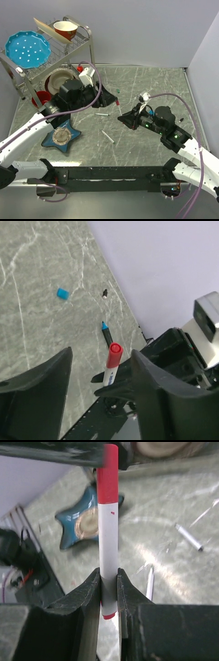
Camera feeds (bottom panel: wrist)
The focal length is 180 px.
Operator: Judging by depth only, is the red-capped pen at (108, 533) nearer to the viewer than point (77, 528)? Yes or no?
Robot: yes
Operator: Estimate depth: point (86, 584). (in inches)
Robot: Point (86, 584) sits about 4.2 in away.
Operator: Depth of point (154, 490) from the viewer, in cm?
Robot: 48.7 cm or so.
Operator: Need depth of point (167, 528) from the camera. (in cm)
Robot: 42.3 cm from the camera.
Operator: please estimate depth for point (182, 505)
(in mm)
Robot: Roughly 433 mm.
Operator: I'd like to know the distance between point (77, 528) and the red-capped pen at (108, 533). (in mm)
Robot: It's about 432 mm.
